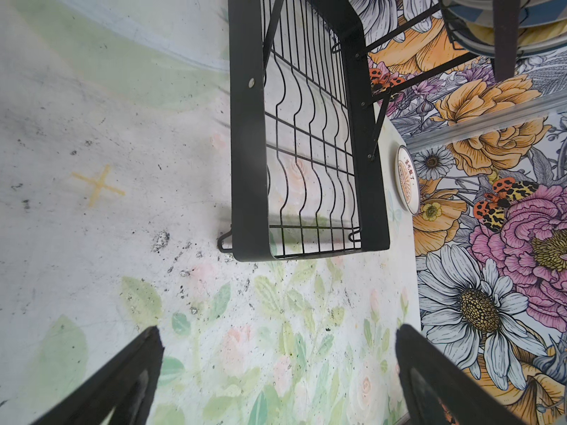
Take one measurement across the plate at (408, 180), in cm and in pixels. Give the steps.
Actual size ≈ 19.8 cm
Edges: (400, 146), (412, 214)
Size in the image = √((412 - 400)² + (214 - 146)²) = 69 px
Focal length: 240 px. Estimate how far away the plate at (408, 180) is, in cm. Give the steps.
Depth = focal length × actual size / size in the image = 240 × 19.8 / 69 = 68.9 cm
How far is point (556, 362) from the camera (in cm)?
54.5
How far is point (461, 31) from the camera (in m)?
0.295
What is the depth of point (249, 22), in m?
0.234
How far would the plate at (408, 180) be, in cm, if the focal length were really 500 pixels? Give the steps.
Depth = focal length × actual size / size in the image = 500 × 19.8 / 69 = 143.5 cm
